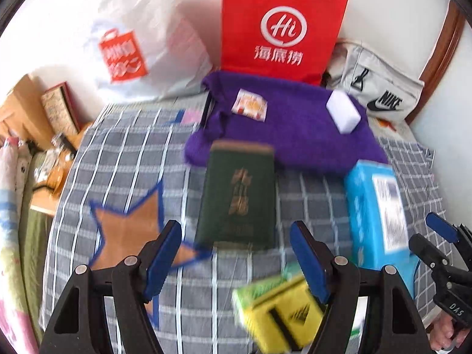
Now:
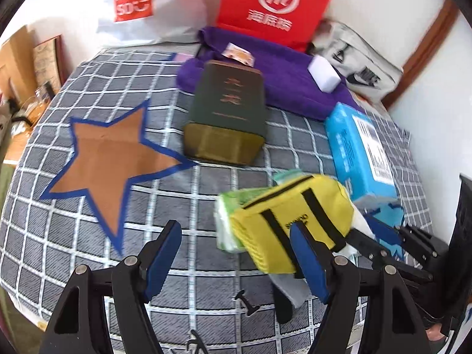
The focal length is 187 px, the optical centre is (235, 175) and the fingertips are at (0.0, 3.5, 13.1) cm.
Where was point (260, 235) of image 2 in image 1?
[265, 329]
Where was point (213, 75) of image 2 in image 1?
[219, 168]
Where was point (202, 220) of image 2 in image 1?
[222, 305]
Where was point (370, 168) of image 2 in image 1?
[383, 241]
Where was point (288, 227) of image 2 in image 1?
[290, 318]
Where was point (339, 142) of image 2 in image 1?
[356, 207]
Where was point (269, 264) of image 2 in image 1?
[270, 350]
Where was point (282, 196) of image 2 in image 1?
[287, 293]
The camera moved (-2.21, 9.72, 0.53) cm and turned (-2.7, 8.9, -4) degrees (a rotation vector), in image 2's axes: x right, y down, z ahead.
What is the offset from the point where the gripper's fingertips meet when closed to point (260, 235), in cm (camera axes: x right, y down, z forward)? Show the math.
Match in image 1: (265, 329)
Lens distortion: too large to triangulate
Depth by eye ≈ 13.3 cm
Right of the camera ≈ 1.8 cm
Down from the camera ≈ 4.5 cm
From the fingertips = (right, down, depth) - fingertips = (1.8, 4.5, 13.3) - (0.0, 3.5, 13.1) = (1.8, 1.0, 0.2) cm
Between the fingers? maybe
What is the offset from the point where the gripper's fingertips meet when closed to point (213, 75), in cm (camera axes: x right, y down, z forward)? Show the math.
Match in image 1: (219, 168)
Lens distortion: too large to triangulate
Depth by eye ≈ 19.3 cm
Right of the camera ≈ -2.6 cm
Down from the camera ≈ -11.5 cm
From the fingertips = (right, down, depth) - fingertips = (-2.6, -11.5, 19.3) - (0.0, 3.5, 13.1) = (-2.6, -15.0, 6.2) cm
Between the fingers? no
